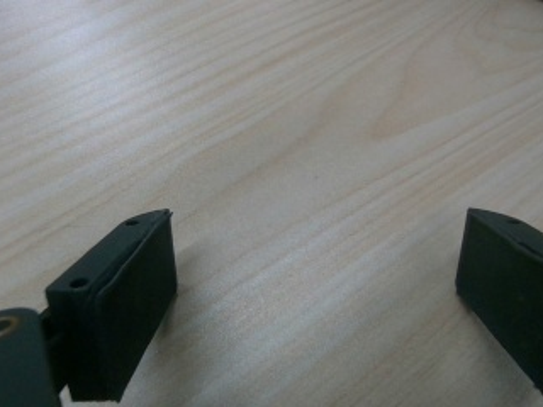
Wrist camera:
**What's the depth of the spot at (380, 370) in this frame? Round it. Write numbers in words.**
Nine centimetres

**So how far away from us is the spot at (459, 231) in this picture? Round it. Write numbers in words.**
Eleven centimetres

**Compute the depth of the spot at (440, 234) in camera coordinates. Round it. Write numbers in words.**
Eleven centimetres

**distance the spot at (197, 217) and the spot at (459, 231)
Round it. Write numbers in words.**
Eight centimetres

**Relative to the camera, is the spot at (523, 250) farther off than the spot at (238, 87)? (Y/N)**
N

